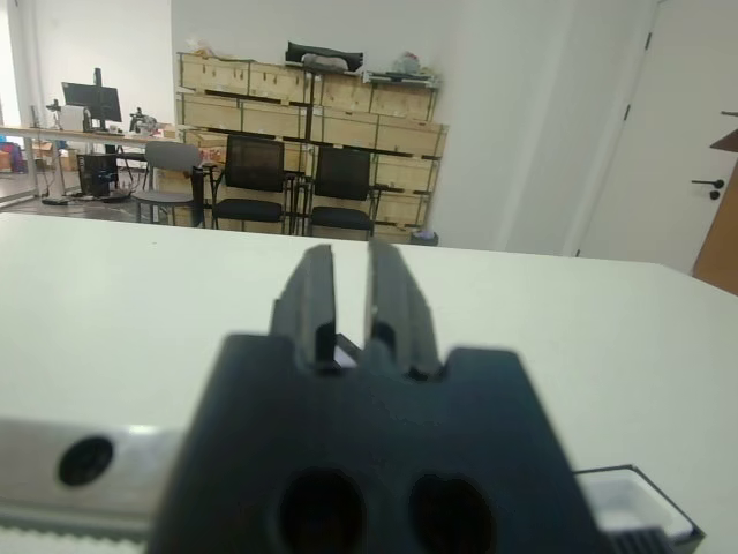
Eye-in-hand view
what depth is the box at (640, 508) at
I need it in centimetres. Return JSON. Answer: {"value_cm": 17.3}
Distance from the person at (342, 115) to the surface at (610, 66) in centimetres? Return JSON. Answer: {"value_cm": null}
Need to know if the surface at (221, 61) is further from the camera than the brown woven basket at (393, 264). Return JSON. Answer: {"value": null}
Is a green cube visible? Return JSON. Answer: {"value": false}
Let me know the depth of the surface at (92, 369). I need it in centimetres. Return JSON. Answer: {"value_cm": 26.1}
